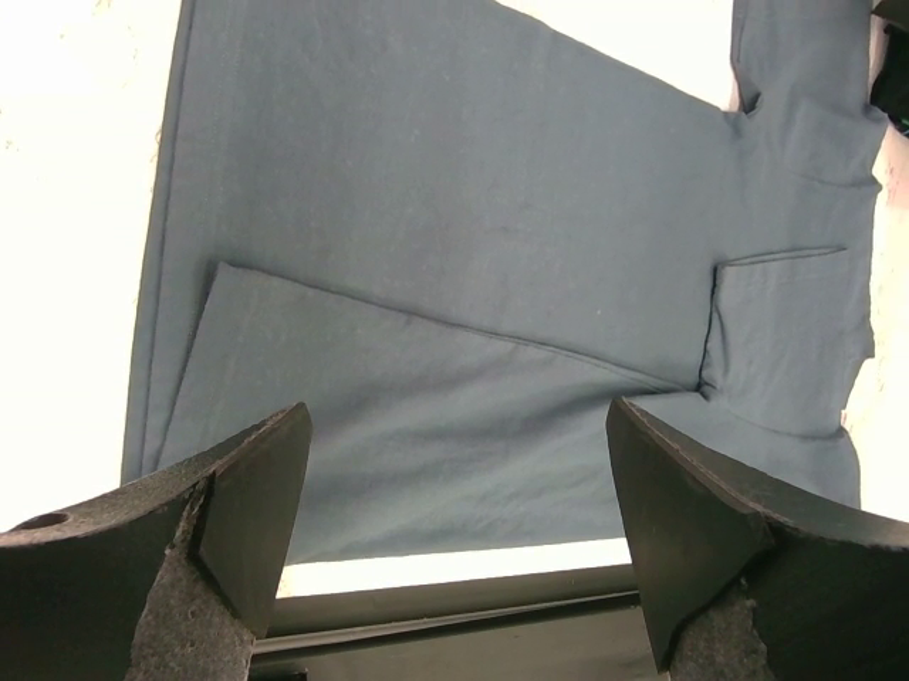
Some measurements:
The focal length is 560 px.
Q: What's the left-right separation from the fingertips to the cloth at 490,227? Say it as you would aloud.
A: right: two centimetres
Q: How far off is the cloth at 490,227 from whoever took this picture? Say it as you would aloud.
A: thirty-four centimetres
